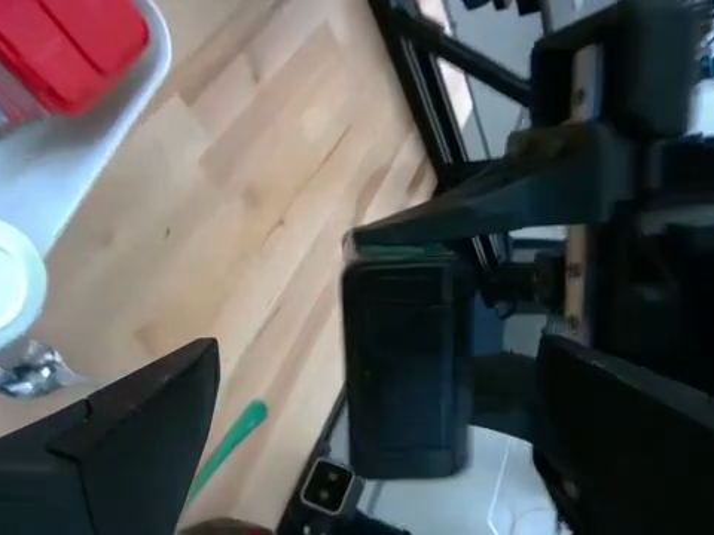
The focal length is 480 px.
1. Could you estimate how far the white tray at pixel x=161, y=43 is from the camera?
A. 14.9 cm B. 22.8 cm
B
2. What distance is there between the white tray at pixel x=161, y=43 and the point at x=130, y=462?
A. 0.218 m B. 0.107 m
A
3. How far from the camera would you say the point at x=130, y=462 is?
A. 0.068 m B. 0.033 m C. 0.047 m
A
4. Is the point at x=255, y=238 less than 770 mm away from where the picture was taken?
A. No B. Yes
B
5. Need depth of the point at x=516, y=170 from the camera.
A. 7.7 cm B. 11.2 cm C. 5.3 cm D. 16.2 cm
D
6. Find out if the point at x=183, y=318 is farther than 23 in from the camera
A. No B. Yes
A
